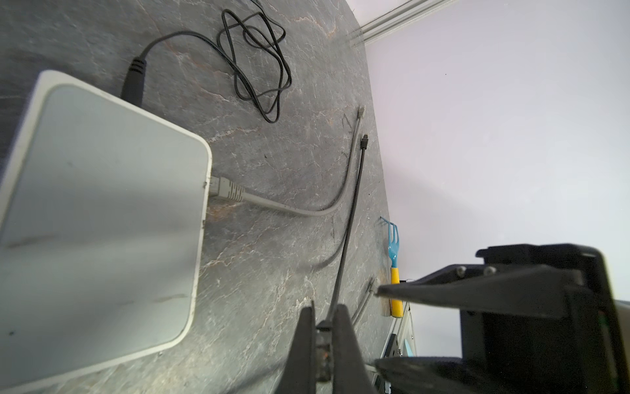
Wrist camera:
Q1. Would a small move of the gripper to the camera's right take it farther from the white switch?
A1. yes

Q2. Cropping away the lower part of the picture bit by bit, which of the white switch or the power lead is the last to remain?
A2. the power lead

